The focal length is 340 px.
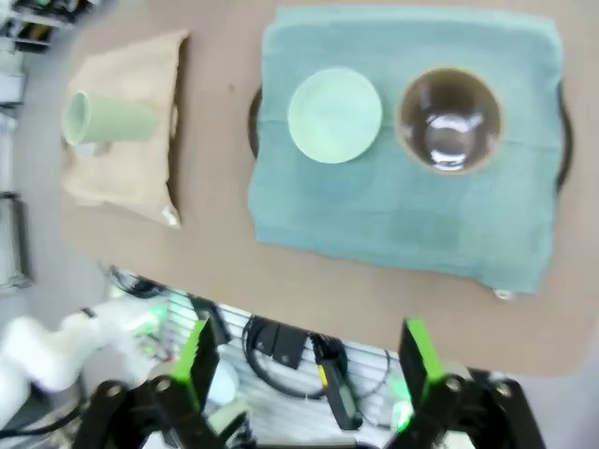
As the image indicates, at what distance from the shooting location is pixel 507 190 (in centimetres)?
34.9

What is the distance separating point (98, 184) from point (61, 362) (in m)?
0.397

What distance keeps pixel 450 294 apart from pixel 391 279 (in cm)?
8.1

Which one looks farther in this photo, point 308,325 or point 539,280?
point 308,325

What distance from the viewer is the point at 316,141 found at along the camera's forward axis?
1.295 ft

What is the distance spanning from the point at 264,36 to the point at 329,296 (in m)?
0.382

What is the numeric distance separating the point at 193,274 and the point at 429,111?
0.466 meters

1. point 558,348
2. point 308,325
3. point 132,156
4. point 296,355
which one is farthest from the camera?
point 296,355

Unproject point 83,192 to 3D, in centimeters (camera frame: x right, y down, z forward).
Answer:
(-50.2, -9.2, 65.9)

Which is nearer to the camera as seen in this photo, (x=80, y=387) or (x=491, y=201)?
(x=491, y=201)

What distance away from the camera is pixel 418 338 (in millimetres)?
116

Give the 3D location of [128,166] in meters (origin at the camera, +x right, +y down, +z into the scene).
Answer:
(-0.340, -0.127, 0.591)

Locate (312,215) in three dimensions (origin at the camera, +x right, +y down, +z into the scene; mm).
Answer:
(11, -23, 452)

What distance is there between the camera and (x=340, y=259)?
462mm

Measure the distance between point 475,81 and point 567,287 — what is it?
300 mm

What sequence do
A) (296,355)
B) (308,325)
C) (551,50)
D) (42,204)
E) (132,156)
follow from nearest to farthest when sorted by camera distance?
(551,50), (308,325), (132,156), (296,355), (42,204)

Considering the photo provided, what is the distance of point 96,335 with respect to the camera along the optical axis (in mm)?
686

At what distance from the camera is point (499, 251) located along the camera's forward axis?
1.167 feet

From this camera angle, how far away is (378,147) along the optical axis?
409mm

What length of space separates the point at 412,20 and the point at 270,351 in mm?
656

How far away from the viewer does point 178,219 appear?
0.566 metres

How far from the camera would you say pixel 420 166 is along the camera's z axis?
39.4 centimetres

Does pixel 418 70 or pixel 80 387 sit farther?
pixel 80 387
